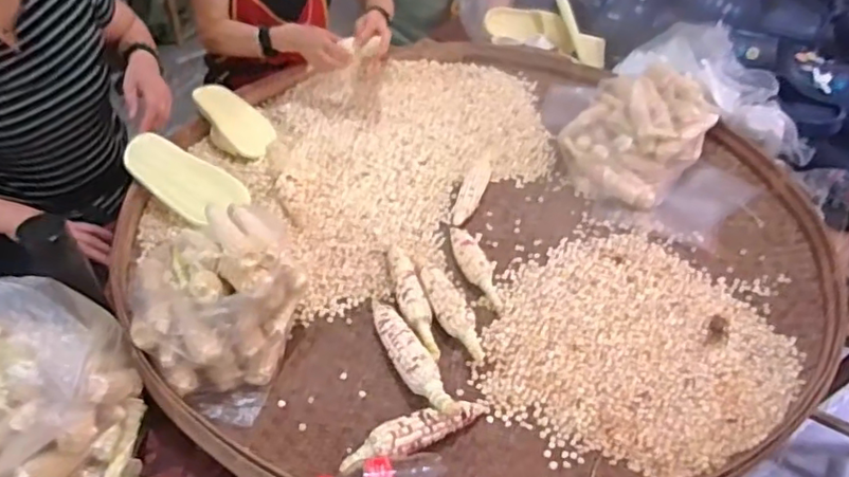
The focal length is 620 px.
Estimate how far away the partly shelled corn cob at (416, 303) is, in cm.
98.2
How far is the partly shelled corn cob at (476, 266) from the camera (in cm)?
104.4
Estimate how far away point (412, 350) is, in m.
0.889
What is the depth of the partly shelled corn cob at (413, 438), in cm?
83.8
